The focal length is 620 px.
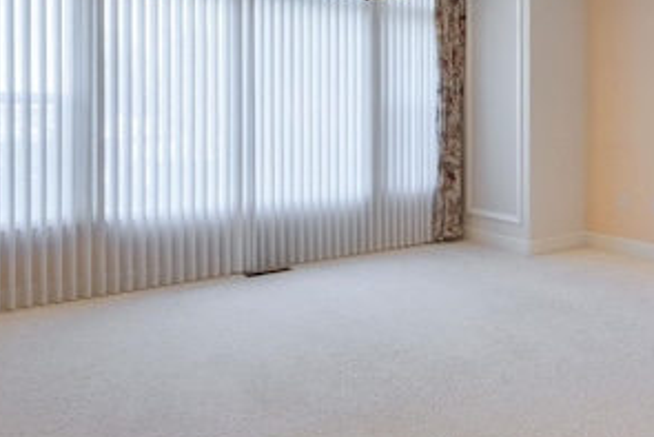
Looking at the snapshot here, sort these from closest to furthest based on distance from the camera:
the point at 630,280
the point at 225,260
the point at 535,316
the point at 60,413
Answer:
the point at 60,413 < the point at 535,316 < the point at 630,280 < the point at 225,260

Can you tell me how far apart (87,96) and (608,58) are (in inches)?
152

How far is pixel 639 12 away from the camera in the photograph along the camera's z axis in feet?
14.4

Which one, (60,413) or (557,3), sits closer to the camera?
(60,413)

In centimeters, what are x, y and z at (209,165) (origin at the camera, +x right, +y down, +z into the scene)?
(-76, -38, 451)

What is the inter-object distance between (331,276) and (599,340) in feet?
6.72

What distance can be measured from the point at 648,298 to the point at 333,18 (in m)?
3.06

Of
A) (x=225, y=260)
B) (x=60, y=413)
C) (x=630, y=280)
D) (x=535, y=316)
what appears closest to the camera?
(x=60, y=413)

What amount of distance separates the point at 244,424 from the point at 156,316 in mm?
1551

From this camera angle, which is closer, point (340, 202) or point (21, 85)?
point (21, 85)

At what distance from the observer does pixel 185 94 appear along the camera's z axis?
14.3 ft

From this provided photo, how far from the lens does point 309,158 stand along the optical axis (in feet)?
15.9

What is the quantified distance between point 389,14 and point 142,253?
8.41 ft

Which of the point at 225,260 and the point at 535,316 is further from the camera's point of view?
the point at 225,260

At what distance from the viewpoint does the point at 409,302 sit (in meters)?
3.74

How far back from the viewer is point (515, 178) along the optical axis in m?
4.93

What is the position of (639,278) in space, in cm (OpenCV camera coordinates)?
(216, 43, 398)

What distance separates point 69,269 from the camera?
13.8ft

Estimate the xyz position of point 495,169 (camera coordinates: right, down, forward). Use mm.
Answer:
(1462, -417, 5143)

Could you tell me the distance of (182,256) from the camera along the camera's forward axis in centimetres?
450

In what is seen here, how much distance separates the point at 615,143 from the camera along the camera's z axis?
4784mm

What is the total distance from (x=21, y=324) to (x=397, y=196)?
8.92 feet

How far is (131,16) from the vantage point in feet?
13.6
